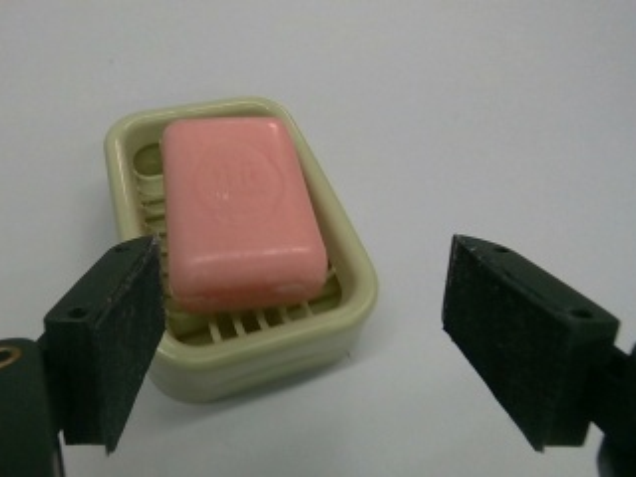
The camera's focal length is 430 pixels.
the pink soap bar at (247, 263) width estimate: 5 cm.
depth reading for the pink soap bar at (247, 263): 14 cm.
